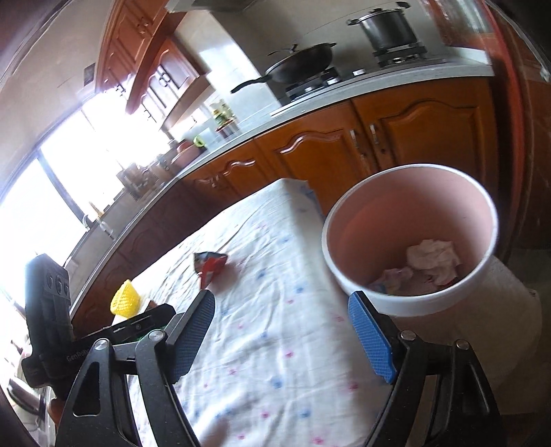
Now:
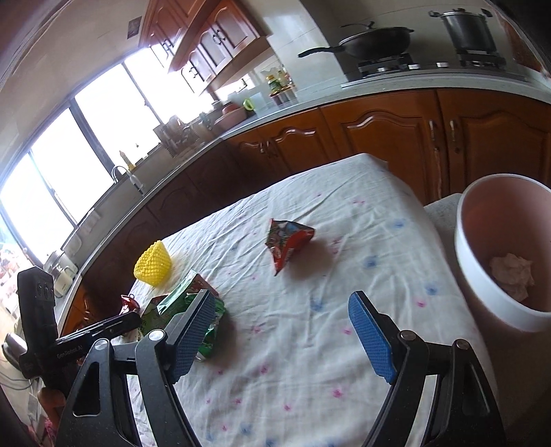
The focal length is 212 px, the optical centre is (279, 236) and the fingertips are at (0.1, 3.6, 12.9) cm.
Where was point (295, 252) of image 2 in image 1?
[214, 274]
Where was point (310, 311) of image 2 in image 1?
[219, 316]
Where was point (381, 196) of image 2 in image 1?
[277, 218]
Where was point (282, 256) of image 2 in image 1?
[203, 279]
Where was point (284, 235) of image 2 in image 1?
[204, 263]
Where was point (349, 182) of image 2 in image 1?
[258, 210]
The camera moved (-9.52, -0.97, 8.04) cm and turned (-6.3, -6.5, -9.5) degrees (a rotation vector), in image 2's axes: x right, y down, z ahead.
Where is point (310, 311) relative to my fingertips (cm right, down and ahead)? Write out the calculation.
Match in image 1: (219, 316)
Lens distortion: too large to triangulate
Depth by eye ~ 20.4 cm
Right of the camera ~ 3.1 cm
Down from the camera ~ 7.6 cm
Offset = (right, down, depth) - fingertips = (3.1, 7.6, 20.4) - (0.1, 3.6, 12.9) = (3.0, 4.0, 7.5) cm
If I closed now, would that point be between the fingertips? no
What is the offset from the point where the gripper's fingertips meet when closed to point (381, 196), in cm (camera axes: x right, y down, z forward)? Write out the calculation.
Match in image 1: (277, 218)
Lens distortion: too large to triangulate
Depth by eye ~ 26.6 cm
Right of the camera ~ 14.1 cm
Down from the camera ~ -5.5 cm
Offset = (right, down, depth) - fingertips = (14.1, -5.5, 26.6) - (0.1, 3.6, 12.9) = (14.0, -9.1, 13.7) cm
If I closed now, would that point be between the fingertips? no
